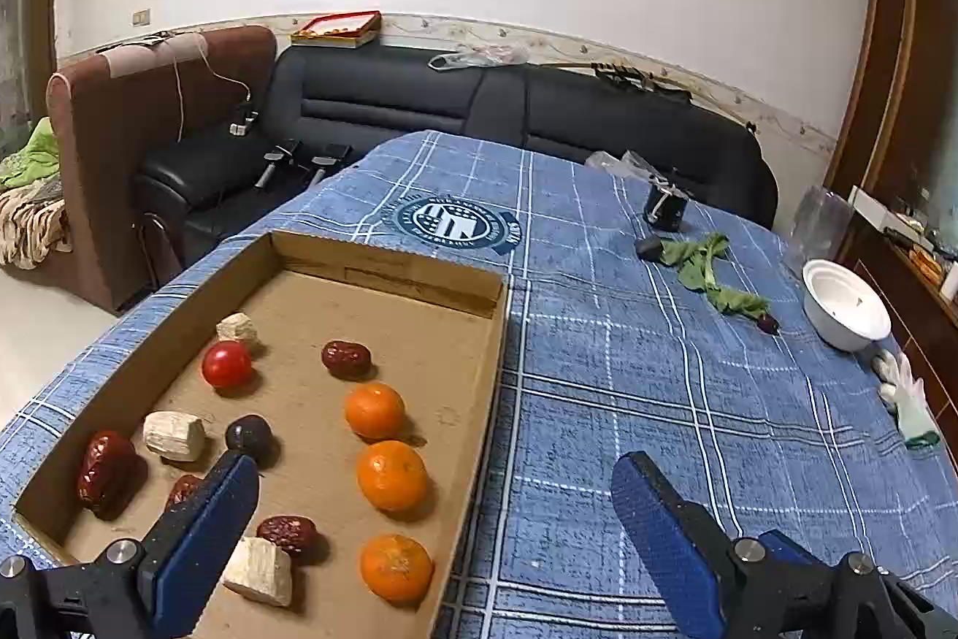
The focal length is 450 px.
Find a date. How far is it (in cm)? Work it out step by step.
Position in the image: (347, 360)
Edges: (321, 359), (371, 359)
Apparent size = 371 - 321 = 50 px
True size: about 3.2 cm
Depth = focal length * true size / apparent size = 450 * 3.2 / 50 = 28.8 cm
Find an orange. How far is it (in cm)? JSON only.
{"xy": [395, 564], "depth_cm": 16.9}
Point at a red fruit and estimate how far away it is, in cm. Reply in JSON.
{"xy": [225, 364], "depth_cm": 25.0}
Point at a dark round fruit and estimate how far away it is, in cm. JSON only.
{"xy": [249, 436], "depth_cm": 21.7}
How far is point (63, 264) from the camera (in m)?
1.30
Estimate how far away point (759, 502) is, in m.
0.23
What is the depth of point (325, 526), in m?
0.20
